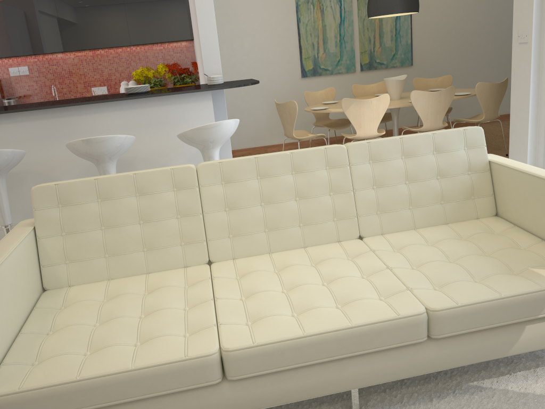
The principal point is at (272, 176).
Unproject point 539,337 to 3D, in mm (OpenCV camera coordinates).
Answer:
(1066, 640, 1878)

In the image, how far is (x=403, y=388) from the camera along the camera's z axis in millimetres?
1986

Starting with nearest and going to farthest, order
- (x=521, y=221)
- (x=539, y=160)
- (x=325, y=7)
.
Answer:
(x=521, y=221) → (x=539, y=160) → (x=325, y=7)

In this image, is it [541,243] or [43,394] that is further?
[541,243]

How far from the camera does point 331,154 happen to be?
244cm

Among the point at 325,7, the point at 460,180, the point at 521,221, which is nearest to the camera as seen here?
the point at 521,221

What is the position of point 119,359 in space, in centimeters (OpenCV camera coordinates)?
(-54, 64, 165)

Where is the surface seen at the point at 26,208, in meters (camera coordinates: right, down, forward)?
(-1.88, 0.24, 3.61)

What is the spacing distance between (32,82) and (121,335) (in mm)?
5490

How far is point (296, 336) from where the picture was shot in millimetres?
1685

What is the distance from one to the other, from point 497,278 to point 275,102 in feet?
12.5

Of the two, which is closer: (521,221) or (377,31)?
(521,221)

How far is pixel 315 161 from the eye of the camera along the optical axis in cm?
243

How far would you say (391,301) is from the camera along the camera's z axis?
1.85 m

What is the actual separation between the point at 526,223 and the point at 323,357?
1.31 m

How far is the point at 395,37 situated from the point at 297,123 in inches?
75.7

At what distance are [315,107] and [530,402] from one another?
4354mm

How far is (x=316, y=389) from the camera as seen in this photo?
68.9 inches

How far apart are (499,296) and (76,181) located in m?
1.91

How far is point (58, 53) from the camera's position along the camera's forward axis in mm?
6234

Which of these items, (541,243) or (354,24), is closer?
(541,243)

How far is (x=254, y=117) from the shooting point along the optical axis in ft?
22.6

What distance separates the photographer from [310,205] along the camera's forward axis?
241cm
